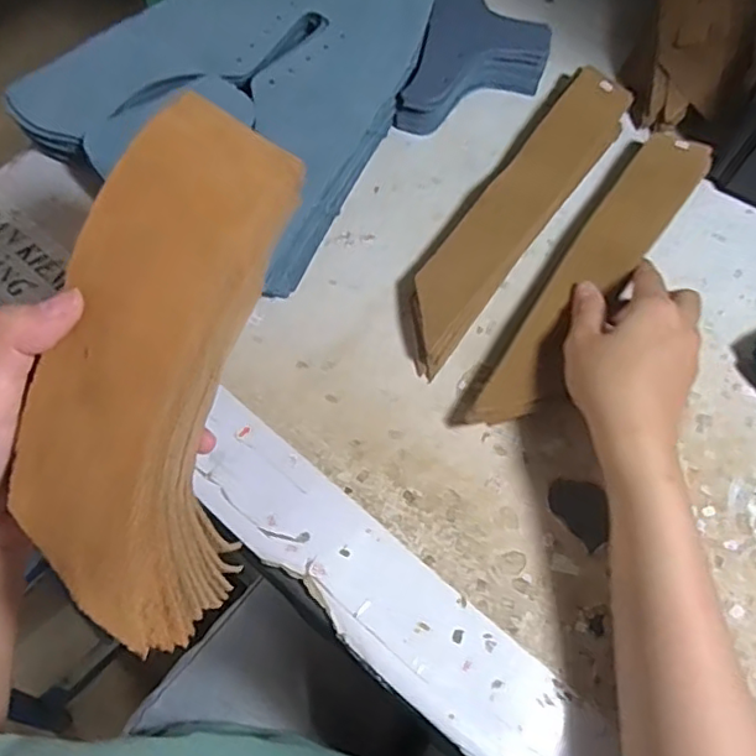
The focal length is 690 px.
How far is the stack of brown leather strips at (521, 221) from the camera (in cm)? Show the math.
Opposite edges: (617, 84), (416, 349)
Actual size ≈ 21.3 cm
Apparent size = √((617 − 416)² + (349 − 84)²) = 333 px
Distance from the camera = focal length × actual size ÷ apparent size = 690 × 21.3 ÷ 333 = 44.1 cm
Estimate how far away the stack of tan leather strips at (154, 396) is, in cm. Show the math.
Opposite edges: (201, 96), (104, 632)
Actual size ≈ 20.4 cm
Apparent size = √((201 − 104)² + (632 − 96)²) = 545 px
Distance from the camera = focal length × actual size ÷ apparent size = 690 × 20.4 ÷ 545 = 25.8 cm
